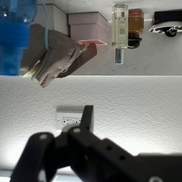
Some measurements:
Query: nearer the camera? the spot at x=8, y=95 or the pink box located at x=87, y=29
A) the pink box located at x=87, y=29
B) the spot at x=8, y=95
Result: A
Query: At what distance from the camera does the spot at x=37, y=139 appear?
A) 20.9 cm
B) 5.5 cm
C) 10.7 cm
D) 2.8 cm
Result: C
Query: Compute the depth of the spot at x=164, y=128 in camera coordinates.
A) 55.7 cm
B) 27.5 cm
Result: A
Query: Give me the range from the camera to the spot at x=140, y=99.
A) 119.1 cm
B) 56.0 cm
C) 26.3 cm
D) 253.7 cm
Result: B
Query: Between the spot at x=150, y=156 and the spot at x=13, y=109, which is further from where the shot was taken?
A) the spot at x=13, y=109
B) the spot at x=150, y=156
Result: A
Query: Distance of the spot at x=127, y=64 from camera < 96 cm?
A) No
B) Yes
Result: B
